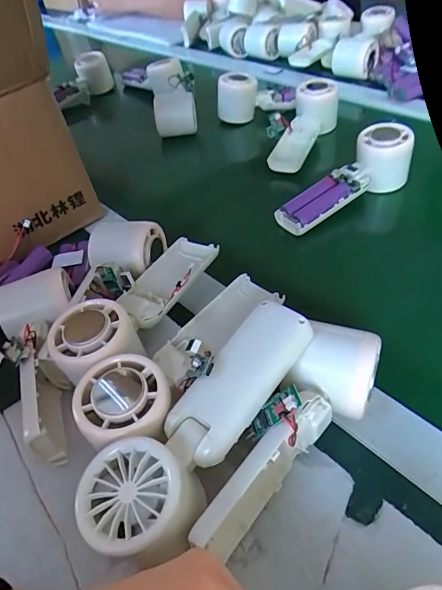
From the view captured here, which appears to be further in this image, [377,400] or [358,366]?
[377,400]

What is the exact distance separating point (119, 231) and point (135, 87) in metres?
0.525

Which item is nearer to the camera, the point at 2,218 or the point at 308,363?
the point at 308,363

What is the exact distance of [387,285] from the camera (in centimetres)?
54.9

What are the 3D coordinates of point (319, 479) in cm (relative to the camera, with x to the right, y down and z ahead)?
(5.9, 11.0, 25.3)

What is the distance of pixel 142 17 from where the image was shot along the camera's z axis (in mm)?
1215

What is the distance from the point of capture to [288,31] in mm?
778

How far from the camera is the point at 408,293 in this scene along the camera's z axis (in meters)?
0.562

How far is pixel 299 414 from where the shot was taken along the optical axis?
0.785 ft

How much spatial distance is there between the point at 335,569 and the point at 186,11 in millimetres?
1058

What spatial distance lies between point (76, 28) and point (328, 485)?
141.3 centimetres

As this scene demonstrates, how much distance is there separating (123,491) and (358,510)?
13.6cm

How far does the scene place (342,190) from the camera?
437 millimetres

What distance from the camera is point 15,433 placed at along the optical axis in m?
0.300

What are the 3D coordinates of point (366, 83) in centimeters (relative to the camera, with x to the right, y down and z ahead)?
(23.5, -34.2, 68.8)

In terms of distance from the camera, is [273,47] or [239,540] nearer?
[239,540]

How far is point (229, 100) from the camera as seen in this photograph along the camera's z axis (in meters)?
0.625

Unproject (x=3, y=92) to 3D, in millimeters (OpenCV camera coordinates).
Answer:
(-181, -169, 355)

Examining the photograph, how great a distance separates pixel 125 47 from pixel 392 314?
902 mm

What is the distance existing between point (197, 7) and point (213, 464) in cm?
102.3

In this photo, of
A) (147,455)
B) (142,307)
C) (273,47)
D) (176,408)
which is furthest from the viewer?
(273,47)

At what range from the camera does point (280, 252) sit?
0.460 meters

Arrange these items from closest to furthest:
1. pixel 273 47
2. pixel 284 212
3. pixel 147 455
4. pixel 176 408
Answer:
pixel 147 455 → pixel 176 408 → pixel 284 212 → pixel 273 47
